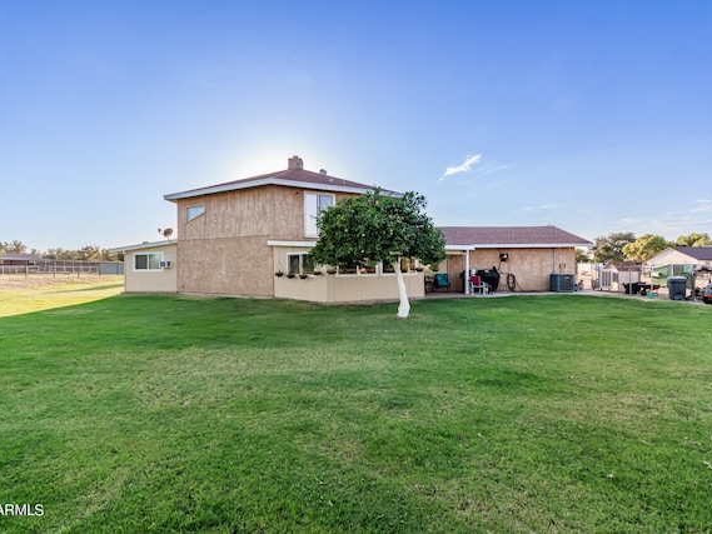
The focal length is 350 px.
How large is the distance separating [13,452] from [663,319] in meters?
13.4

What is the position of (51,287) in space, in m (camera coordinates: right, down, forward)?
(-19.94, 1.31, 22.77)

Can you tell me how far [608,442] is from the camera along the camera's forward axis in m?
3.04

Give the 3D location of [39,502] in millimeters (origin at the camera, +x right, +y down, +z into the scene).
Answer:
(-2032, 1509, 2228)

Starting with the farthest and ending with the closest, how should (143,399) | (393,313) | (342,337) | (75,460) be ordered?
(393,313), (342,337), (143,399), (75,460)

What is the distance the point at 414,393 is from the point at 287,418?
157cm

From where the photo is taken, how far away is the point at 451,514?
7.04 ft

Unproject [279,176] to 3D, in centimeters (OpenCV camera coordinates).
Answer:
(-329, -389, 1495)

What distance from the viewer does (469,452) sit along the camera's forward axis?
2.85m

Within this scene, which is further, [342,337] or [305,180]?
[305,180]

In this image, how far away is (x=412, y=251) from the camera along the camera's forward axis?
32.7 feet

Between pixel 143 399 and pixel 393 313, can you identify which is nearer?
pixel 143 399

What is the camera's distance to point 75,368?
507cm

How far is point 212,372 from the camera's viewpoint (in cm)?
499

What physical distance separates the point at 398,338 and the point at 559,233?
17.2 metres

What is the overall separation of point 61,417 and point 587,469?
4.73m

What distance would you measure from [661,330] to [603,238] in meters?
57.8

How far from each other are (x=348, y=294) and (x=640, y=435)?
10.3 metres

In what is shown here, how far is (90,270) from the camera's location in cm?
3423

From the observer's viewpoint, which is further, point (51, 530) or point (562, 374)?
point (562, 374)

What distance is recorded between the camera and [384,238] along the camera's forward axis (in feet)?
31.4

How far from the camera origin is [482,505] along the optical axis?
2220 millimetres

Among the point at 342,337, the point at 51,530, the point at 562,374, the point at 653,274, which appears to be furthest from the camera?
the point at 653,274
